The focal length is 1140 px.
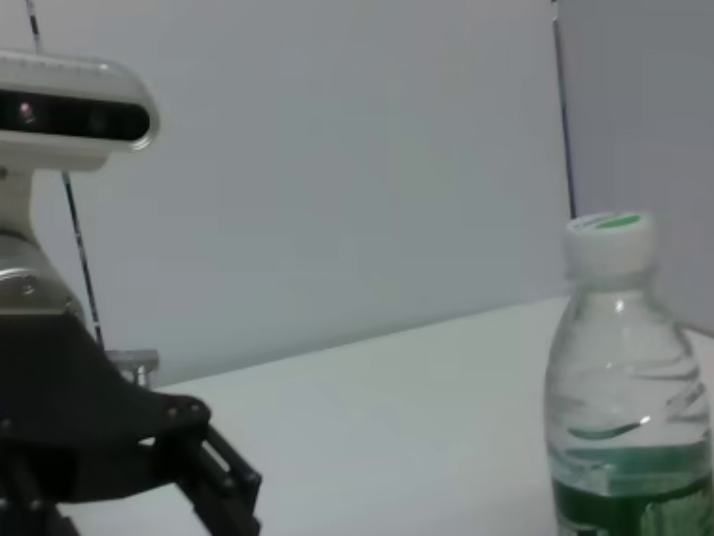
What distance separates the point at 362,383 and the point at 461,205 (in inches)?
7.45

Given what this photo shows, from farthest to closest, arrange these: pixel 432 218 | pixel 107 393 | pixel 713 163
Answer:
pixel 432 218 → pixel 713 163 → pixel 107 393

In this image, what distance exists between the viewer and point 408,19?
889 mm

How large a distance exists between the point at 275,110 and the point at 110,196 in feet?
0.46

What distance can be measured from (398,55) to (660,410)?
1.721 ft

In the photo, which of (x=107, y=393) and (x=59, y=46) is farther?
(x=59, y=46)

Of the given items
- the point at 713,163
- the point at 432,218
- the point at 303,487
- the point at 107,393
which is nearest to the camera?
the point at 107,393

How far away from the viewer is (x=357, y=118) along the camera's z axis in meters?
0.90

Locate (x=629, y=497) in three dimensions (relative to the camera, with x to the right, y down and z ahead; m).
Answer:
(0.099, 0.084, 0.424)

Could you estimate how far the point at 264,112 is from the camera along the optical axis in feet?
2.87

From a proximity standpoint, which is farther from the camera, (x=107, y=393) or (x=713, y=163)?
(x=713, y=163)

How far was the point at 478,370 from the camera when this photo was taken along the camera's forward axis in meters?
0.83

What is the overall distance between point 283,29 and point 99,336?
10.79 inches

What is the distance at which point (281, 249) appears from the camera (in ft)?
2.97

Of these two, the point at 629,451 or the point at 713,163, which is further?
the point at 713,163

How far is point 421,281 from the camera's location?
94.4 cm

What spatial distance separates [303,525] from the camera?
24.40 inches

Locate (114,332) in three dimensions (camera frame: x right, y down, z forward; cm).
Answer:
(-18.9, 5.0, 88.5)

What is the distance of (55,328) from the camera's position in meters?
0.44

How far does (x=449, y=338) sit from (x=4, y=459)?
0.57m

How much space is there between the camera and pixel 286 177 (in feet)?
2.93

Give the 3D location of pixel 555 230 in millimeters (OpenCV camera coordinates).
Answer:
(165, -31, 965)

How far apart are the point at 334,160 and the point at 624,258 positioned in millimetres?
504
